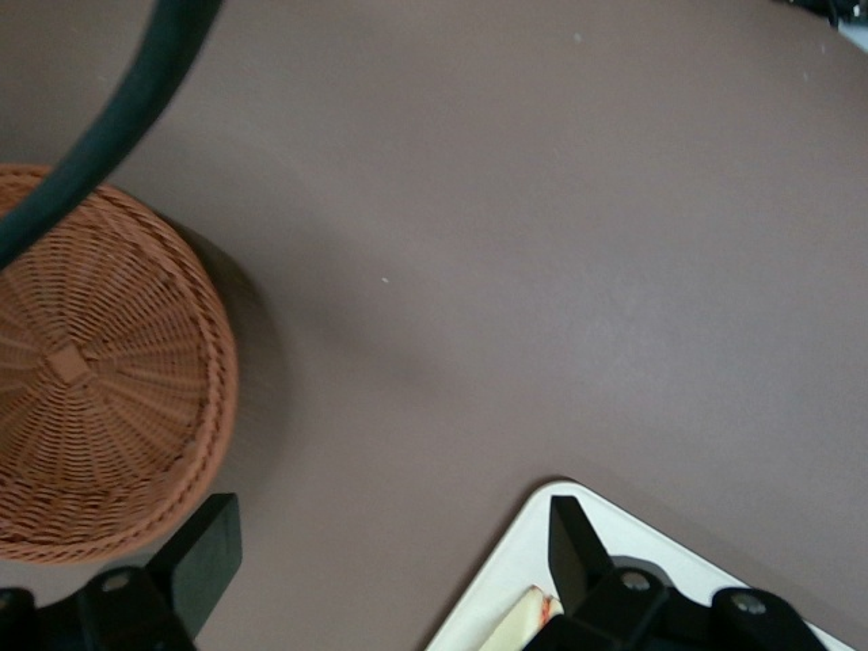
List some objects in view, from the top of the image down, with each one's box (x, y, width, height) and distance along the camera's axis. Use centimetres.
- brown wicker basket: [0, 186, 237, 377], 40.9 cm
- white tray: [426, 481, 427, 170], 44.4 cm
- cream object with red markings: [480, 586, 83, 65], 44.9 cm

